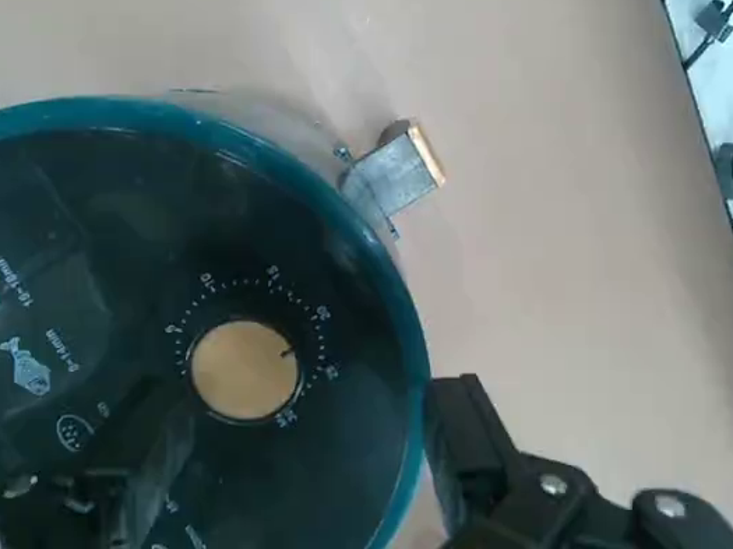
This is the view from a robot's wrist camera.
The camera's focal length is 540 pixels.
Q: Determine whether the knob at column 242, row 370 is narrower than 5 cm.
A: Yes
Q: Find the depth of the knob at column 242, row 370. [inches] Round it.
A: 6 in
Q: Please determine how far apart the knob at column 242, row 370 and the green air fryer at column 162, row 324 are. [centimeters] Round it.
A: 3 cm
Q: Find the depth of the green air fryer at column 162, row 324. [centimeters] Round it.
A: 17 cm
